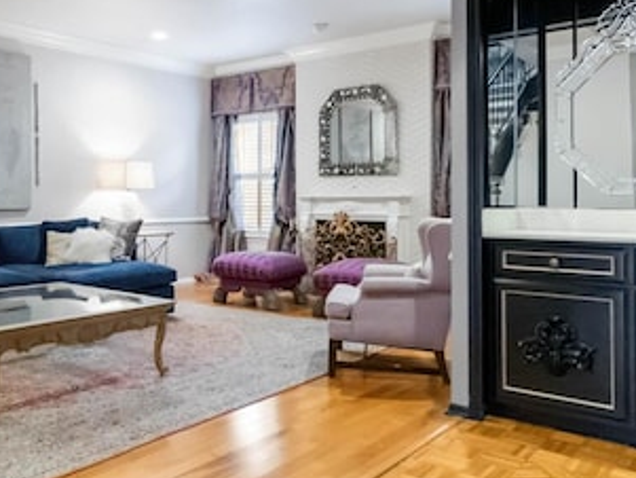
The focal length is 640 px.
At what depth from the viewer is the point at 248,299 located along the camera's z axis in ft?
21.0

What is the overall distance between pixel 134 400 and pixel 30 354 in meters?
1.27

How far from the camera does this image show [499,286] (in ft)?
10.6

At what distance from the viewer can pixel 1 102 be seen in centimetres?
551

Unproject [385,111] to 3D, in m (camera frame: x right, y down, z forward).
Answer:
(0.65, -1.31, 6.72)

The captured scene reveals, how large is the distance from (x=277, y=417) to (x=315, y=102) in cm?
470

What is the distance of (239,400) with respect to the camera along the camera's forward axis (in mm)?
3335

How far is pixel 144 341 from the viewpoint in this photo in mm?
4500

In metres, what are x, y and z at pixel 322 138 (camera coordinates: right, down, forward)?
(0.01, -1.11, 7.14)

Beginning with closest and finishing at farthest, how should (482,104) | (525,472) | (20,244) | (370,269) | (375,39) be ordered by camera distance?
(525,472)
(482,104)
(370,269)
(20,244)
(375,39)

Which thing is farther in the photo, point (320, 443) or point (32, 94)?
point (32, 94)

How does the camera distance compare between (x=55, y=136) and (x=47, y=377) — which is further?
(x=55, y=136)

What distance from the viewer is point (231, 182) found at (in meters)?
7.84

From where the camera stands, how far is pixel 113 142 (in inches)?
264

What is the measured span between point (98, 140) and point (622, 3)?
16.6 ft

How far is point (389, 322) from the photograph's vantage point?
3.87 metres

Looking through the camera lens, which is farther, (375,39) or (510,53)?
(375,39)

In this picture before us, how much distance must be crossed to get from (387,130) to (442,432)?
13.7 ft

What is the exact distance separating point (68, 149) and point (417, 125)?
3517mm

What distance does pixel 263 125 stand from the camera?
7748mm

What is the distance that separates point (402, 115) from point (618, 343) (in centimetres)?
410

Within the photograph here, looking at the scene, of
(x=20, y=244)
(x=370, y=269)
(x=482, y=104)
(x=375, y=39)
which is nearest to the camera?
(x=482, y=104)

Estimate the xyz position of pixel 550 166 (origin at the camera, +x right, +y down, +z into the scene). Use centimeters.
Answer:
(109, -36, 333)
